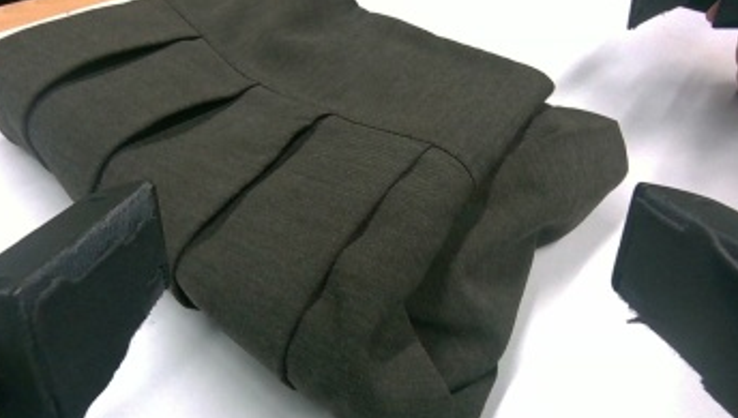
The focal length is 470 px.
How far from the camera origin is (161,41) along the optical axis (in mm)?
225

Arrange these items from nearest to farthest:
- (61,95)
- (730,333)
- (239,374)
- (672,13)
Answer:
(730,333)
(239,374)
(61,95)
(672,13)

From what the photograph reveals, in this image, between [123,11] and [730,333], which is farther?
[123,11]

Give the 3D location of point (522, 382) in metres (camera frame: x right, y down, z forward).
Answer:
(0.058, 0.066, 0.177)

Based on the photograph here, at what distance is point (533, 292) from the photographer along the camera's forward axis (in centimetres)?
20.9

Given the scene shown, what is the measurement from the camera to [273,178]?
175 mm

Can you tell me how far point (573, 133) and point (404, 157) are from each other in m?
0.087

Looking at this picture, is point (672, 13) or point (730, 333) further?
point (672, 13)

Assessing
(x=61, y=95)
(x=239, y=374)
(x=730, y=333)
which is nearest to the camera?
(x=730, y=333)

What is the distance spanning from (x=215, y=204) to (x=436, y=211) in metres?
0.078

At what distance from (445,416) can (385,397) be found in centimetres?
1.8

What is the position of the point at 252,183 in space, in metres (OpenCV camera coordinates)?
(-0.044, -0.010, 0.176)

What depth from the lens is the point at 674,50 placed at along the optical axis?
1.262 ft

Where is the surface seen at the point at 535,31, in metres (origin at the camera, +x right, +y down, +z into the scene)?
(0.139, -0.149, 0.394)

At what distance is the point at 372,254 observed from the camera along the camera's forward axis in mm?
146

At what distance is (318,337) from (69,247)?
3.31 inches

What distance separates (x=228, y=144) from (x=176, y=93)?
4.0 cm

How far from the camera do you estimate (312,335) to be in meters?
0.136

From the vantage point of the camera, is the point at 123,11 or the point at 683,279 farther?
the point at 123,11

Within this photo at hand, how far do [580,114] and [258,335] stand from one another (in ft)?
0.614

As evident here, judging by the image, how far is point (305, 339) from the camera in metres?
0.137

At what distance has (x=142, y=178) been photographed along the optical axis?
172mm

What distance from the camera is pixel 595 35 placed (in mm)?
394
